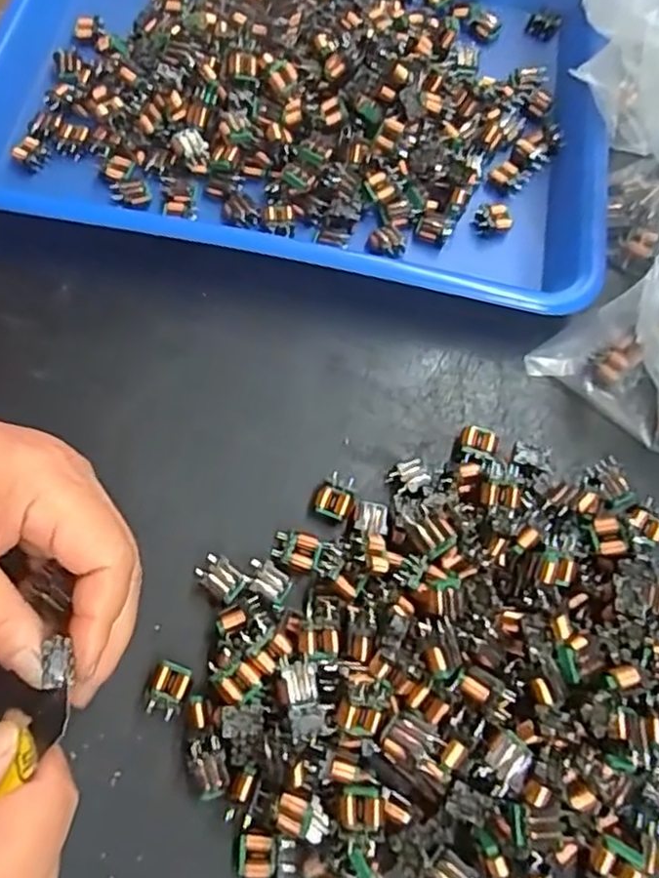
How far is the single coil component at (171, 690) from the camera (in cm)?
27.5
